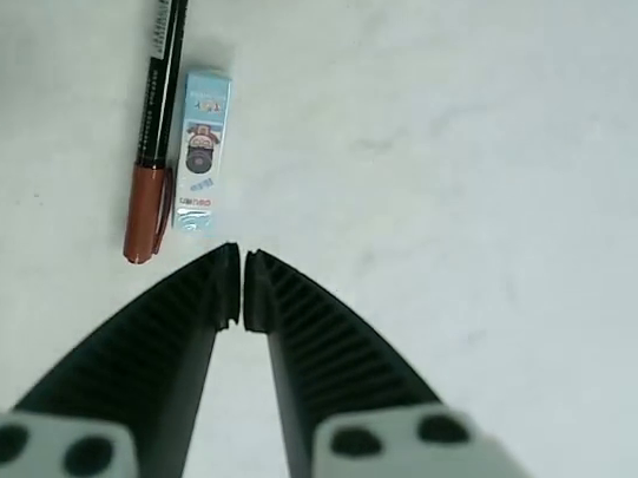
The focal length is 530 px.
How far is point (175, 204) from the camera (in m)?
0.218
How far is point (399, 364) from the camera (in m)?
0.096
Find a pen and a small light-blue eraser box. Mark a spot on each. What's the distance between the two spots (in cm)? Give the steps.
Pen: pixel (149, 200), depth ≈ 20.8 cm
Small light-blue eraser box: pixel (209, 90), depth ≈ 20.1 cm
Offset across the image ≈ 4.8 cm
Depth offset = 20.8 - 20.1 = 0.7 cm
Distance = √(offset across the image² + depth offset²) = √(4.8² + 0.7²) = 4.9 cm
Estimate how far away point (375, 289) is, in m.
0.241
